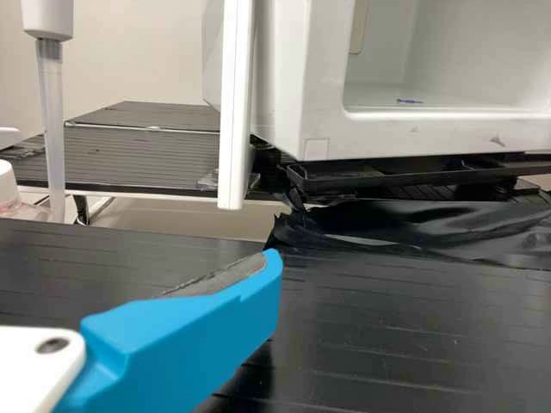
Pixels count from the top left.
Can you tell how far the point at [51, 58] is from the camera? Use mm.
276 mm
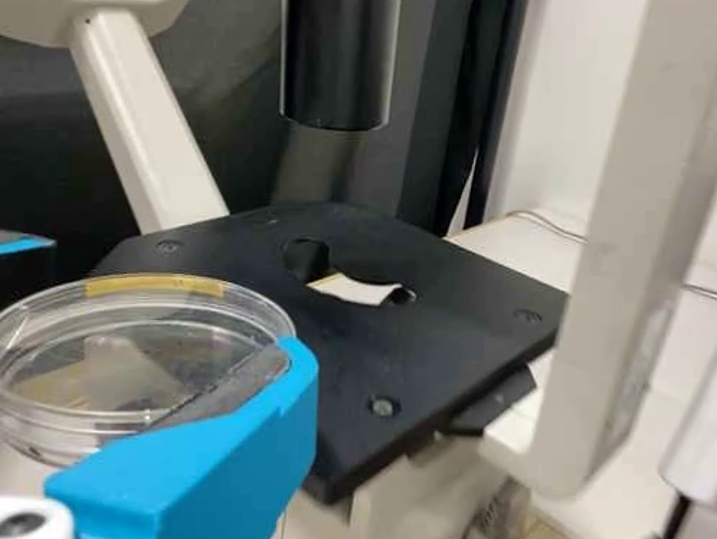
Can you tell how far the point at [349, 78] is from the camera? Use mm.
249 mm
